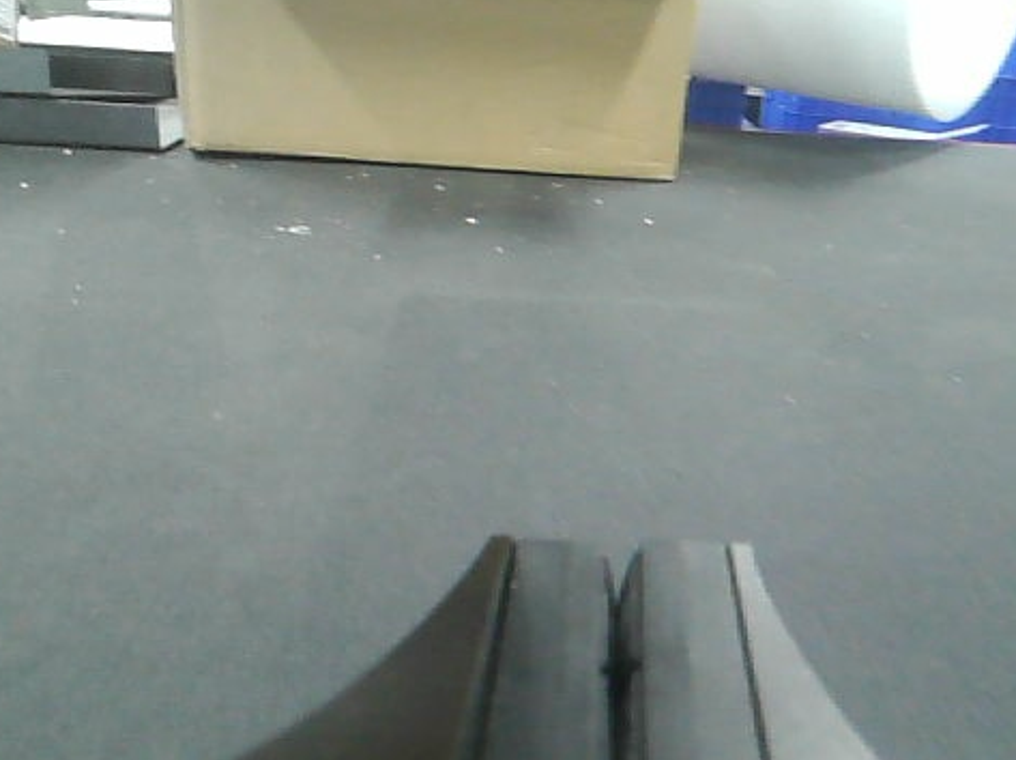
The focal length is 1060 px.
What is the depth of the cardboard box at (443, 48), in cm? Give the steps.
Real size ≈ 43.2 cm
Opposite edges: (179, 48), (690, 48)
Apparent size = 690 - 179 = 511 px
Distance = focal length × real size / apparent size = 1060 × 43.2 / 511 = 89.6 cm
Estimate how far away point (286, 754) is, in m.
0.075
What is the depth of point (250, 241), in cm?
71.1
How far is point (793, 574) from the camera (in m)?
0.384
